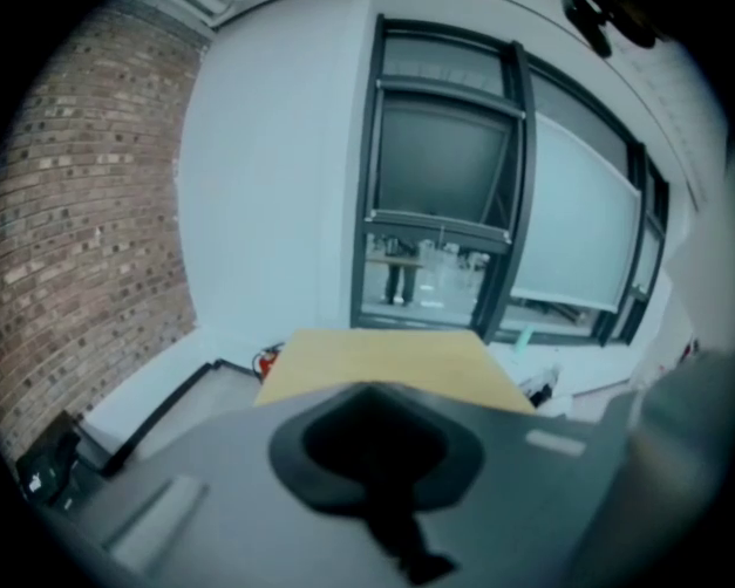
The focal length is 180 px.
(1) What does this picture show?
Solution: It shows a fisheye view of an indoor room with a brick wall, a white wall, dark-framed windows and a pale yellow-tan surface beyond a grey one.
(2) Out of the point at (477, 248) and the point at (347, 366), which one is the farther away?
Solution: The point at (477, 248)
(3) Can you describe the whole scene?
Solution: A wide-angle camera looks across a grey surface, with a dark object in front, towards a pale yellow-tan surface. Behind them are a white wall and large dark-framed windows with blinds, and a brick wall stands on the left. A red object sits near the floor by the white wall, and a person's legs can be seen through the window.
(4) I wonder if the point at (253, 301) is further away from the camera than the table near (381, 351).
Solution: Yes
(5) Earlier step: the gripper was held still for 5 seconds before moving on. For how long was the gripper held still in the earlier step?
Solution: 5 seconds
